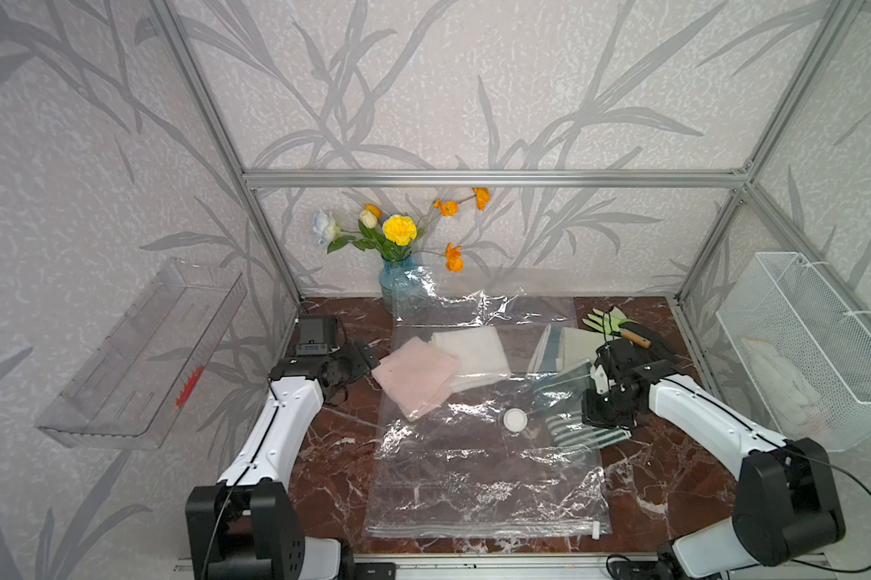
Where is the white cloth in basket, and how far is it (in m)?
(798, 407), 0.751 m
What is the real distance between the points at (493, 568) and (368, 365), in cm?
46.1
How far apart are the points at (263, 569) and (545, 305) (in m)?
0.858
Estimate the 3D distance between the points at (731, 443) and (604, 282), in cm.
81.9
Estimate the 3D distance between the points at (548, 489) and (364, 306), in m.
0.729
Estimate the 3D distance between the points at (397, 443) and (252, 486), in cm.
50.1
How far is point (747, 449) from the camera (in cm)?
47.0
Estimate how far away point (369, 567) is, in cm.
76.3
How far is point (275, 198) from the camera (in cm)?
101.6
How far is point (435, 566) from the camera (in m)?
0.782
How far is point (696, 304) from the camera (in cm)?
121.8
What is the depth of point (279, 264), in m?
1.135
